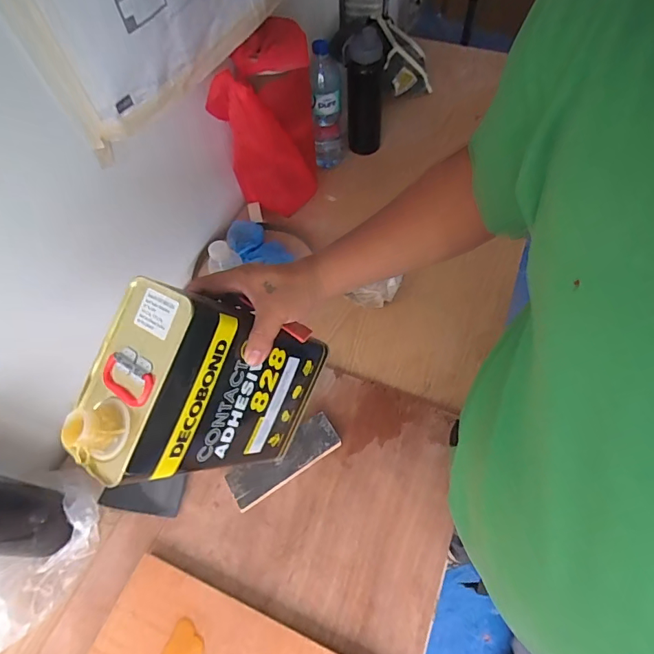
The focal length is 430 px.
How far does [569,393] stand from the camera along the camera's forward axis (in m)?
0.225

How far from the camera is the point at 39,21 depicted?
0.453 meters

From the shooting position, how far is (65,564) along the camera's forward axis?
0.651m

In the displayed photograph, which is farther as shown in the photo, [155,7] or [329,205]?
[329,205]

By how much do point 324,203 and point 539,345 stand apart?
0.783 meters

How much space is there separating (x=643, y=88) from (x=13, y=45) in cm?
60.3

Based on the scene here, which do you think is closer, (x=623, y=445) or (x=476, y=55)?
(x=623, y=445)

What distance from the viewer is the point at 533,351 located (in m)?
0.254

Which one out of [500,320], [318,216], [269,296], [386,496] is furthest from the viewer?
[318,216]

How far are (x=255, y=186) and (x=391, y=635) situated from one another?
79.0 centimetres

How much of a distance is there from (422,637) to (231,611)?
251 mm

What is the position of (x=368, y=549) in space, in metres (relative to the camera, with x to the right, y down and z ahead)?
(0.060, 0.314, 0.631)

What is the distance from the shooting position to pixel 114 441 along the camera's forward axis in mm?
381

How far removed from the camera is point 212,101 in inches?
24.97

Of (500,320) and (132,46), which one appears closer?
(132,46)

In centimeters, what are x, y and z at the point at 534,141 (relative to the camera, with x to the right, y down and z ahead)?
(12.4, -11.1, 24.8)

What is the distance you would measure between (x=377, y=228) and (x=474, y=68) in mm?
986

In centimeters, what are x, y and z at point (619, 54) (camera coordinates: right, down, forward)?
(12.9, -12.0, 18.1)

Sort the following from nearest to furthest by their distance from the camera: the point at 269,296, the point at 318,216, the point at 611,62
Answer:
the point at 611,62 < the point at 269,296 < the point at 318,216

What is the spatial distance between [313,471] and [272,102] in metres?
0.631

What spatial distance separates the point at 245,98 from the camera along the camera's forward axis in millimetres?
625

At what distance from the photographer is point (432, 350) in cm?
78.5

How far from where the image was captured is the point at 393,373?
2.507 feet
